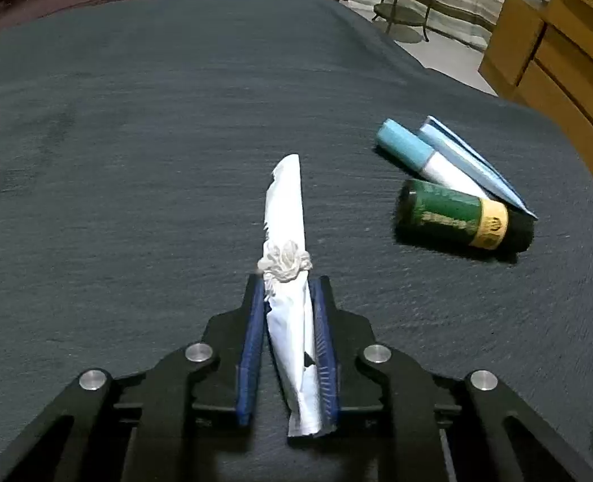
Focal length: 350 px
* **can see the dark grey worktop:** 1
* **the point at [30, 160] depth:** 153 millimetres
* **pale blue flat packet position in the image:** [471, 161]
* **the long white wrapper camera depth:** 135 millimetres
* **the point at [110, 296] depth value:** 122 millimetres
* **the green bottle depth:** 141 millimetres
